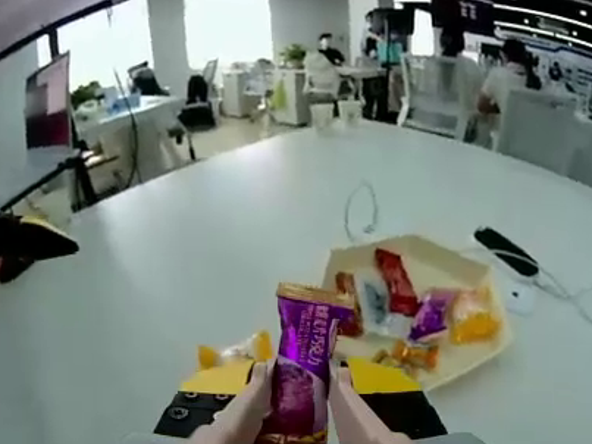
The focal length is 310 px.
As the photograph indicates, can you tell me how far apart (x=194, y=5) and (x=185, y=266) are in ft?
16.82

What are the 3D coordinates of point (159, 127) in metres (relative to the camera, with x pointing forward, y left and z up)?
(2.112, 1.034, 0.712)

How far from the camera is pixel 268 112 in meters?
4.19

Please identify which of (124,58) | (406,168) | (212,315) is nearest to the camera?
(212,315)

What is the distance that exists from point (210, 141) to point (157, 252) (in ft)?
11.16

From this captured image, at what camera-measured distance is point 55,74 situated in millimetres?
525

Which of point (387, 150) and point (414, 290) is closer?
point (414, 290)

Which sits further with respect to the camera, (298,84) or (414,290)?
(298,84)

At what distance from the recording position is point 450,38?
167.0cm

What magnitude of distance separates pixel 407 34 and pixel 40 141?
12.321ft

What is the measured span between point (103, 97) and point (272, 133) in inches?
83.25

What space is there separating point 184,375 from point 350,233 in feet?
0.97

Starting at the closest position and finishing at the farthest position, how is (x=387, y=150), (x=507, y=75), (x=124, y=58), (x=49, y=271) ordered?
(x=49, y=271) → (x=387, y=150) → (x=507, y=75) → (x=124, y=58)

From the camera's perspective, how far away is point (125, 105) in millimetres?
1983

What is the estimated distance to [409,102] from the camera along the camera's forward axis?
1.93m

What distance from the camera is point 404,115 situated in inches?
77.74

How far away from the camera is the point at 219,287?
14.34 inches

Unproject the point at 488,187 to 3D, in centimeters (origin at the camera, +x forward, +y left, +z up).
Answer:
(56.3, -40.5, 7.2)

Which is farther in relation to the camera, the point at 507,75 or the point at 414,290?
the point at 507,75

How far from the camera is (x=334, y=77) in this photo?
3105 millimetres

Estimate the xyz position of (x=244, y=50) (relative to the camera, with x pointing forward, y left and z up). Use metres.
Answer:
(4.709, 0.892, 2.932)

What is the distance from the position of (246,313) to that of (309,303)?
0.674 ft

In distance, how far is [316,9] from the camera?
512.2 cm
